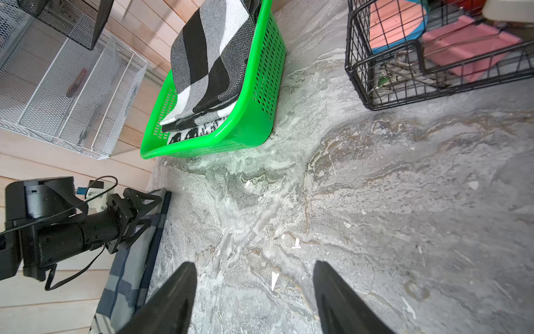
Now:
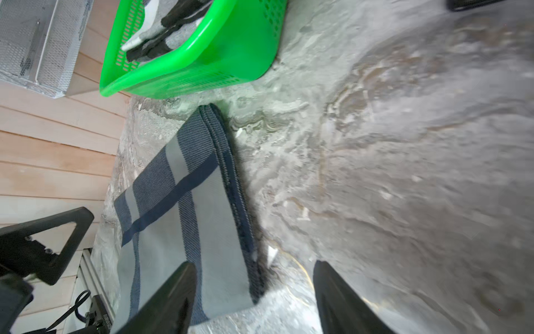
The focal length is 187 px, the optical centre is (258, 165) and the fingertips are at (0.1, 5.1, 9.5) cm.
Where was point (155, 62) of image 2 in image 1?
[191, 140]
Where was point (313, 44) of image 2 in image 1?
[296, 123]
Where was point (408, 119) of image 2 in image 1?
[355, 174]
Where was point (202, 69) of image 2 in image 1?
[222, 142]
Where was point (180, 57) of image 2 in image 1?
[212, 139]
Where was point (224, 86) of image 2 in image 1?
[235, 149]
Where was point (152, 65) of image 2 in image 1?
[189, 141]
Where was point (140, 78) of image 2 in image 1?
[179, 149]
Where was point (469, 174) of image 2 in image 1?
[391, 208]
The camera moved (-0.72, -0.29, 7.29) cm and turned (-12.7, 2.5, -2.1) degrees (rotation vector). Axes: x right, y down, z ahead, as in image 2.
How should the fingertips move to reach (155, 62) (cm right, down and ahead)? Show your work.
In image 1: (191, 140)
Lens distortion: small, but non-square pixels can throw off triangulation
Depth by eye ≈ 17.0 cm
Right of the camera ≈ -9.3 cm
Down from the camera ≈ -8.7 cm
From the fingertips = (right, down, depth) - fingertips = (-9.3, -8.7, 17.0) - (0.1, 5.1, 9.5) = (-9.4, -13.8, 7.5) cm
Would the fingertips close on that exact spot? no
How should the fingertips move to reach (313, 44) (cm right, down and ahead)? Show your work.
In image 1: (296, 123)
Lens distortion: small, but non-square pixels can throw off triangulation
Depth by eye ≈ 18.7 cm
Right of the camera ≈ 5.6 cm
Down from the camera ≈ -11.2 cm
From the fingertips = (right, down, depth) - fingertips = (5.6, -11.2, 18.7) - (0.1, 5.1, 9.5) = (5.5, -16.3, 9.2) cm
Would the fingertips close on that exact spot? no
